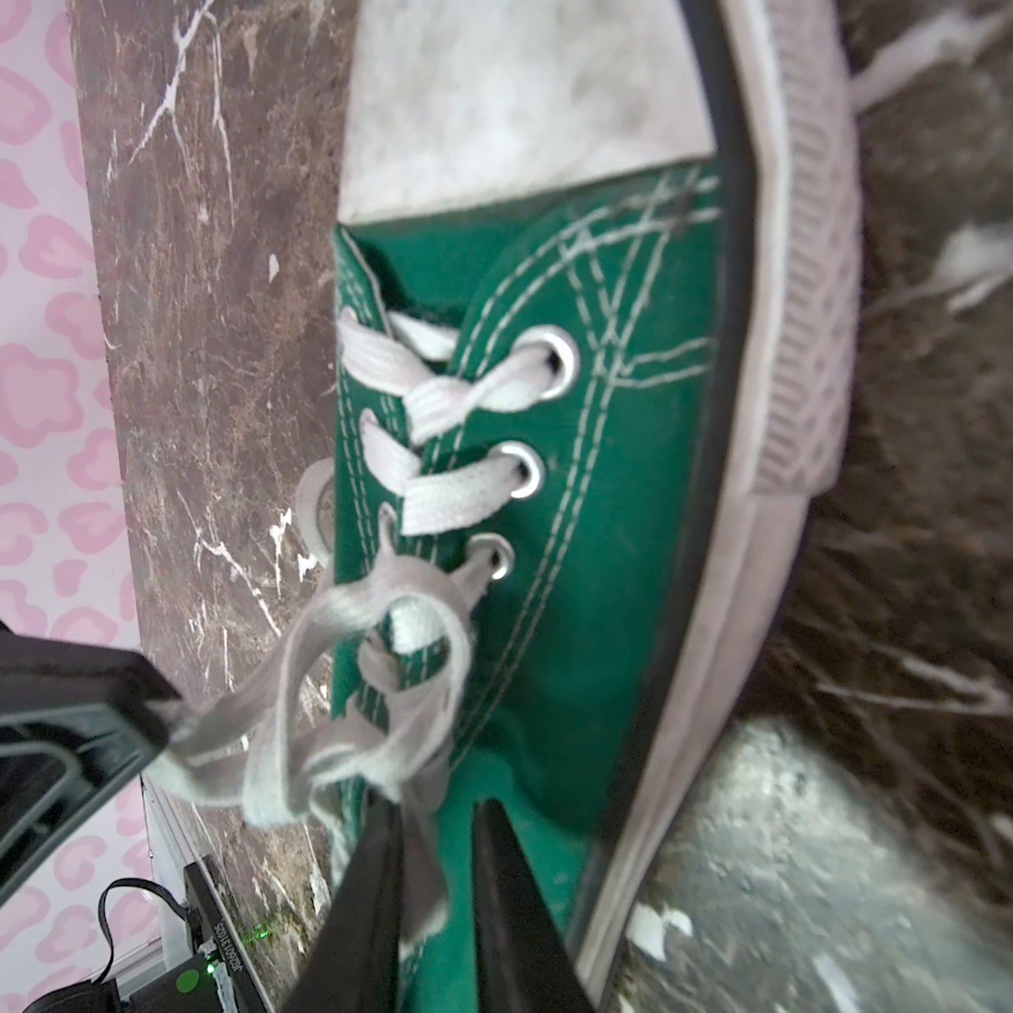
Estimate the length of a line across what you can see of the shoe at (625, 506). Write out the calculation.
Actual span ≈ 8.4 cm
Edges: (337, 430), (794, 552)
Span in pixels = √((794 − 337)² + (552 − 430)²) = 473 px
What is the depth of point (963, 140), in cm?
6.9
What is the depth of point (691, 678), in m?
0.08
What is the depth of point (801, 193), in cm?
6.4
